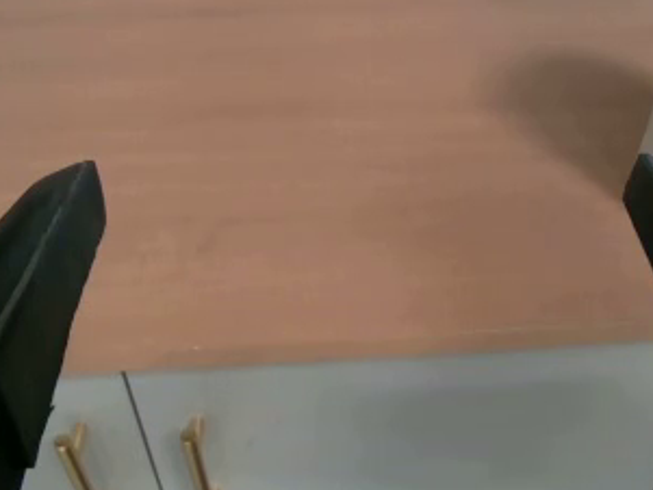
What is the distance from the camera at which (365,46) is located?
0.671 metres

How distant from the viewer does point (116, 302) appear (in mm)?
430

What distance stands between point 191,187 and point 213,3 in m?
0.328

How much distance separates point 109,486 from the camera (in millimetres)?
509

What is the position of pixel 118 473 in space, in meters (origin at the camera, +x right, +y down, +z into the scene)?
(-0.146, 0.161, 0.496)

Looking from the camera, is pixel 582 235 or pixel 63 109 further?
pixel 63 109

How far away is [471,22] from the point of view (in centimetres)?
71.0

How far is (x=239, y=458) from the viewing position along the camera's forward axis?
0.490 meters

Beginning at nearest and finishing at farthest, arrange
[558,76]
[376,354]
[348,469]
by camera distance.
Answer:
[376,354]
[348,469]
[558,76]

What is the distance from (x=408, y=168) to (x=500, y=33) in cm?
25.2

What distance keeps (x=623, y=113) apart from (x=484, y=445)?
0.295 meters

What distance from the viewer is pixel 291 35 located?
0.688 metres

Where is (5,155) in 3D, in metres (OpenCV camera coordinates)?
(-0.252, -0.070, 0.544)

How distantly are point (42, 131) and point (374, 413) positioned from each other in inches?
13.80

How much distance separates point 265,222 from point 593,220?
0.737ft

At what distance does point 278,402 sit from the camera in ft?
1.425

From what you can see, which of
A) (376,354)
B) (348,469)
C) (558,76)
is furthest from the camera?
(558,76)

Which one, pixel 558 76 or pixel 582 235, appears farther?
pixel 558 76

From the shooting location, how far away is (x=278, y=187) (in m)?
0.510

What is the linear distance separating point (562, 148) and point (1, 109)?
469mm

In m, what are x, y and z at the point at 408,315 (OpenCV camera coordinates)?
(0.049, 0.042, 0.421)

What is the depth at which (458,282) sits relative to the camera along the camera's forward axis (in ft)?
1.444

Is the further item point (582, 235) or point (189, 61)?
point (189, 61)
